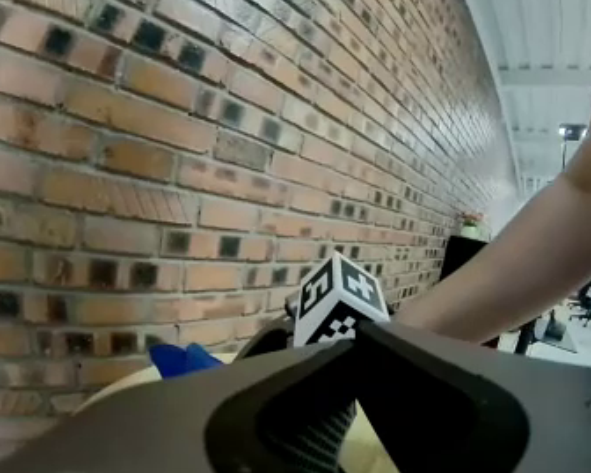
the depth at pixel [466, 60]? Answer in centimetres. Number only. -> 117.5
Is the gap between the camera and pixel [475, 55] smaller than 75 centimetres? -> Nope
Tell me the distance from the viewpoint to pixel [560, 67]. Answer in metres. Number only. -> 1.619
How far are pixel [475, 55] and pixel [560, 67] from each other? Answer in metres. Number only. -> 1.783
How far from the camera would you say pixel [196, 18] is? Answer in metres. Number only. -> 0.361
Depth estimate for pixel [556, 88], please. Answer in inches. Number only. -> 71.1
